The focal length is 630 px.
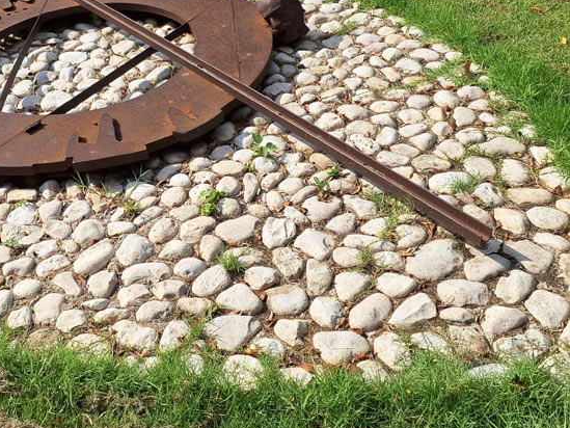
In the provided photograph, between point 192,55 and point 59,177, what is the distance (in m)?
1.08

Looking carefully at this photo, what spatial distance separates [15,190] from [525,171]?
254cm

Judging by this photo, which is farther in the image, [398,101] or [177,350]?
[398,101]

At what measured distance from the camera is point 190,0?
441cm

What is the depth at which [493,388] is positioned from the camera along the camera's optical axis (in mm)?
2228

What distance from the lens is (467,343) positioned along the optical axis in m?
2.40

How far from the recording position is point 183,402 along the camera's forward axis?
220 cm

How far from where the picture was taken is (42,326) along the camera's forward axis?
8.23 ft

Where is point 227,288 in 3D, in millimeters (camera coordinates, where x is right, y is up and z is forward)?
(-238, -306, 2614)

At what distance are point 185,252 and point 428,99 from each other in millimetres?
1740

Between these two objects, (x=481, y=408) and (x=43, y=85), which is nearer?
(x=481, y=408)

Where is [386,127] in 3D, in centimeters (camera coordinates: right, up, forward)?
(54, 47, 346)

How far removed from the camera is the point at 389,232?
2.84 m

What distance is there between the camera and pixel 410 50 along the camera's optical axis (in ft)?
13.5

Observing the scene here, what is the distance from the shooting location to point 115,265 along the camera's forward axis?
2.73 meters

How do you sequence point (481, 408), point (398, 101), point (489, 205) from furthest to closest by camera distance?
point (398, 101) > point (489, 205) > point (481, 408)

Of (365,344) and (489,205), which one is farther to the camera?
(489,205)

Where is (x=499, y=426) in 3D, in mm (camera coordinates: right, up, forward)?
(690, -687, 2156)

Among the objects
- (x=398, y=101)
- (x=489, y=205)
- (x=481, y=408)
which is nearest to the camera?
(x=481, y=408)

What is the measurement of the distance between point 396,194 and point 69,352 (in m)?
1.52

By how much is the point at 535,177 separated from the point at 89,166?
216cm

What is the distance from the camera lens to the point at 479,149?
10.8ft

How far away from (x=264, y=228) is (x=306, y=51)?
173cm
